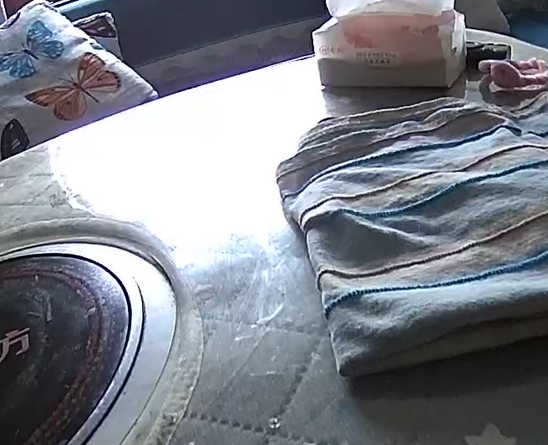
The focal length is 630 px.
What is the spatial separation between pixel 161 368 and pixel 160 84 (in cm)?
170.0

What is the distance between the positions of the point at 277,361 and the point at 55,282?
16.9 centimetres

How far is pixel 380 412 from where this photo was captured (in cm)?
21.5

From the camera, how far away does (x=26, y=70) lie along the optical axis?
4.887 ft

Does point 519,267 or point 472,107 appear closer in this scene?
point 519,267

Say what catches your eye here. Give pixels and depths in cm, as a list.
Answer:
- tissue box (392, 43): 51.6 cm

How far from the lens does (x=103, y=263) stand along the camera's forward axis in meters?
0.358

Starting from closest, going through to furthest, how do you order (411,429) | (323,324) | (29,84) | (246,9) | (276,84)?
(411,429), (323,324), (276,84), (29,84), (246,9)

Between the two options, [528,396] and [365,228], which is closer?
[528,396]

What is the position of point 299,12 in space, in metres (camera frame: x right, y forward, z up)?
(0.065, 1.947, 0.692)

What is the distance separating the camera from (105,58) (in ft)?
5.201

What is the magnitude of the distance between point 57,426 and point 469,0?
6.685ft

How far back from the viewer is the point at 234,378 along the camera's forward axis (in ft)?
0.805

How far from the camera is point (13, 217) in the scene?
44.9 cm

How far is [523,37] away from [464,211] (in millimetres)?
1846

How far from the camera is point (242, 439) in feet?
0.710

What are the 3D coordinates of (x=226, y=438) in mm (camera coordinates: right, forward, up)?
(-18, 218, -78)

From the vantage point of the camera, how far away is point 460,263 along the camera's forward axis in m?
0.260
